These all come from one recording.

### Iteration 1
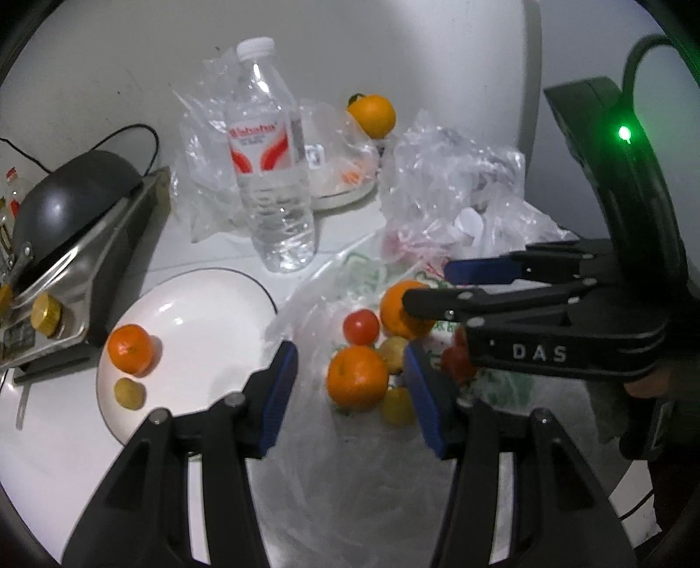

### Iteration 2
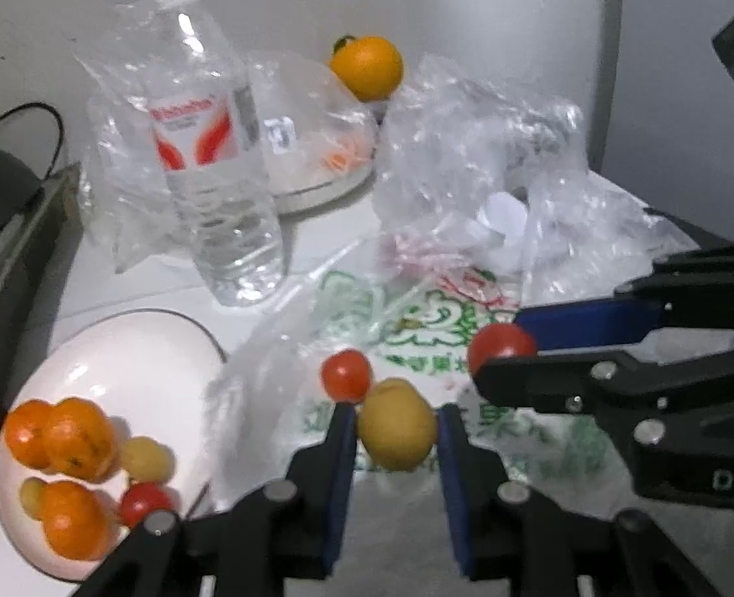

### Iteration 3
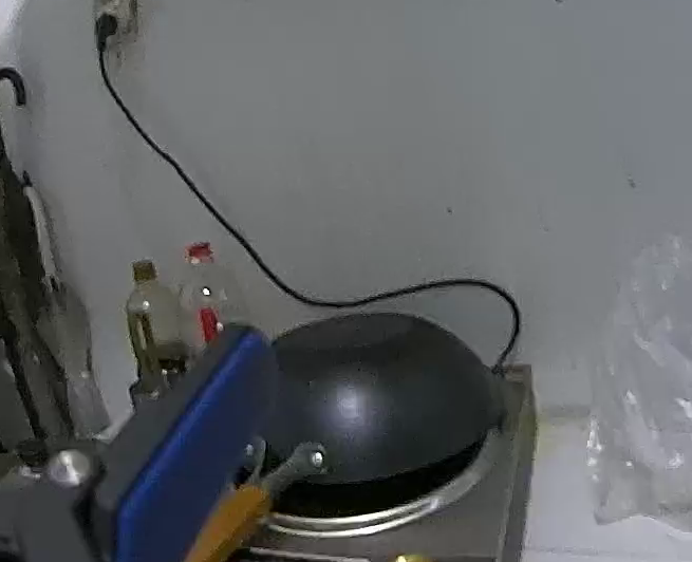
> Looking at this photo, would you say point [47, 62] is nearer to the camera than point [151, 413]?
no
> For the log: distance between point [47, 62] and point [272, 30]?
471 millimeters
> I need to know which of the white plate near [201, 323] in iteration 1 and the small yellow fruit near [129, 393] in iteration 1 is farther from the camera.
the white plate
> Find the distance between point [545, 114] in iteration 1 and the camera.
368 millimeters
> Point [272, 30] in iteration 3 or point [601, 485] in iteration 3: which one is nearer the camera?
point [601, 485] in iteration 3
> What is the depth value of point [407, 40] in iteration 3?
761 millimeters
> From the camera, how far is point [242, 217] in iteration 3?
916 millimeters
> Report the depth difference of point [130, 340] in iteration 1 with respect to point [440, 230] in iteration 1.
-62 millimeters
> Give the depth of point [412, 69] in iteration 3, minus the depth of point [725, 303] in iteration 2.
670 millimeters
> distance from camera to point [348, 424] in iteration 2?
110 millimeters
